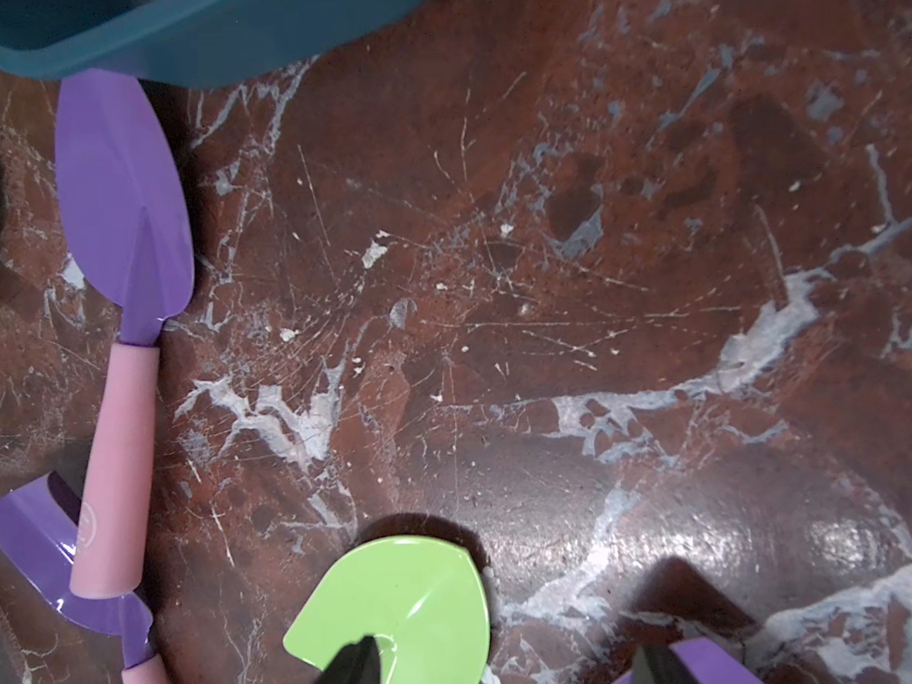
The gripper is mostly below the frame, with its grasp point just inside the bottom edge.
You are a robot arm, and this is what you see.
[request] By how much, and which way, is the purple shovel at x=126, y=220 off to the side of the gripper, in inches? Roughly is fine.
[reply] left: 6
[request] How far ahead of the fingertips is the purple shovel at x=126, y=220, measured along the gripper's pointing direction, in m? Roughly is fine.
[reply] 0.16
